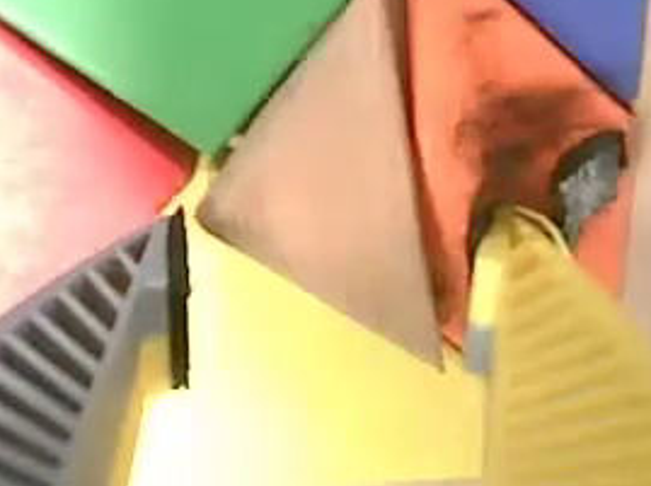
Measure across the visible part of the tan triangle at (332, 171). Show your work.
True size ≈ 2.4 cm
Edges: (210, 185), (412, 163)
Size in the image = sqrt((412 - 210)^2 + (185 - 163)^2) = 203 px
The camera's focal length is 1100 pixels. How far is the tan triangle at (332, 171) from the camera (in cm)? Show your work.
Distance = focal length * true size / size in the image = 1100 * 2.4 / 203 = 13.0 cm
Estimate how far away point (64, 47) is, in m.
0.123
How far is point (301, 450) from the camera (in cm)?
14.9
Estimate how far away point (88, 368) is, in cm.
10.2
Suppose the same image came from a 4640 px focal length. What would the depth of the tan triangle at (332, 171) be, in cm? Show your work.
Distance = focal length * true size / size in the image = 4640 * 2.4 / 203 = 54.9 cm
